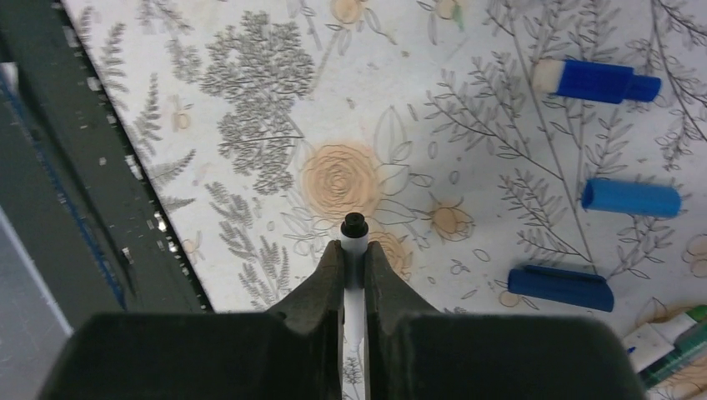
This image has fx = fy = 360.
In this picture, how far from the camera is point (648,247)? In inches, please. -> roughly 5.9 inches
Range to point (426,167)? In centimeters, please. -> roughly 16.4 centimeters
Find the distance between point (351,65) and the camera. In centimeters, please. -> roughly 15.9 centimeters
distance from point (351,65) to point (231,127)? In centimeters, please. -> roughly 6.9 centimeters
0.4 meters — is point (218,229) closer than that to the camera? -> yep
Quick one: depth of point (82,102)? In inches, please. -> roughly 7.9 inches
